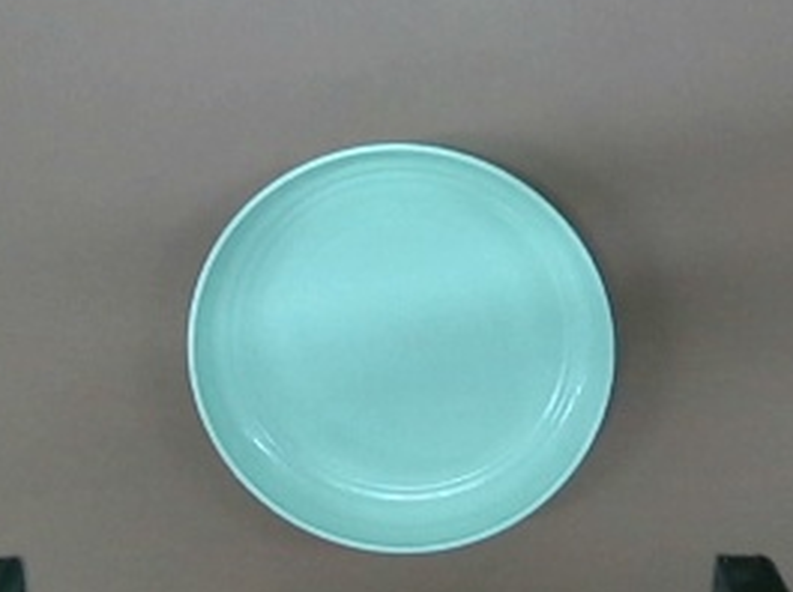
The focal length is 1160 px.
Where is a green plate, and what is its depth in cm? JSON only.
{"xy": [399, 312], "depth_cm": 55.5}
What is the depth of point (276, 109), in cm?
54.6
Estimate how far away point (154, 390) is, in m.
0.568
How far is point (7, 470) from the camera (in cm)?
57.6
